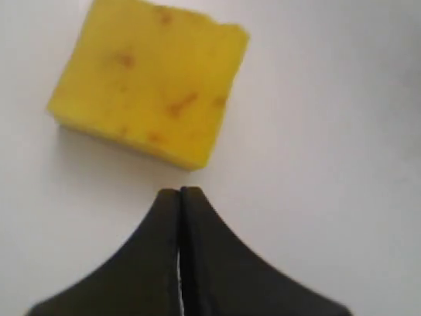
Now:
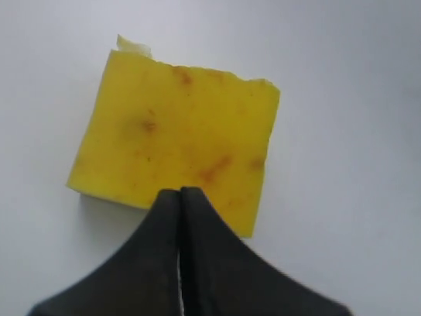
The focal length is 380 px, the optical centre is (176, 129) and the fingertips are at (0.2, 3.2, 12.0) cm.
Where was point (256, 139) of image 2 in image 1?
[222, 79]
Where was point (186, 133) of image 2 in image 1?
[160, 70]
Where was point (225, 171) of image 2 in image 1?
[191, 107]
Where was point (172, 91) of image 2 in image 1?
[152, 30]
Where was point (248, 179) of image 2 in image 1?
[210, 115]
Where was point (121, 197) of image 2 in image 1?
[96, 124]
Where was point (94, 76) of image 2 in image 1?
[74, 13]
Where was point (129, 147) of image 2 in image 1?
[107, 79]
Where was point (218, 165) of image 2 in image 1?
[185, 101]
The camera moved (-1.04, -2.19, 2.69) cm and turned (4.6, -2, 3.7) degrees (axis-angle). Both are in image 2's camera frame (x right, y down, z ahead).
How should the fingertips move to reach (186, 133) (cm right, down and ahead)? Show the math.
In image 1: (160, 70)
Lens distortion: small
Corrected for the turn = (160, 70) rotated by (-4.6, 2, -3.7) degrees = (171, 102)
Disparity in y = 102 - 133 = -31 px
Pixels from centre = 102 - 129 = -27 px
Depth = (focal length * move down - pixels from centre * move ahead) / disparity = (380 * (-2.19) - (-27) * 2.69) / (-31) = (-832.2 - (-72.63)) / (-31) = -759.57 / (-31) = 24.5 cm
Right of the camera = (x - centre x) * depth / focal length = (186 - 176) * 24.5 / 380 = 0.6 cm
Down from the camera = (y - centre y) * depth / focal length = (133 - 129) * 24.5 / 380 = 0.3 cm
Offset = (right, down, depth) - fingertips = (0.6, 0.3, 24.5) - (0.2, 3.2, 12.0) = (0.4, -2.9, 12.5) cm
Is that point where the fingertips would close? no
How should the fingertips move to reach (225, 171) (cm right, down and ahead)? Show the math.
In image 1: (191, 107)
Lens distortion: small
Corrected for the turn = (191, 107) rotated by (-4.6, 2, -3.7) degrees = (204, 136)
Disparity in y = 136 - 171 = -35 px
Pixels from centre = 136 - 129 = 7 px
Depth = (focal length * move down - pixels from centre * move ahead) / disparity = (380 * (-2.19) - 7 * 2.69) / (-35) = (-832.2 - 18.83) / (-35) = -851.03 / (-35) = 24.3 cm
Right of the camera = (x - centre x) * depth / focal length = (225 - 176) * 24.3 / 380 = 3.1 cm
Down from the camera = (y - centre y) * depth / focal length = (171 - 129) * 24.3 / 380 = 2.7 cm
Offset = (right, down, depth) - fingertips = (3.1, 2.7, 24.3) - (0.2, 3.2, 12.0) = (2.9, -0.5, 12.3) cm
Is that point where the fingertips would close? no
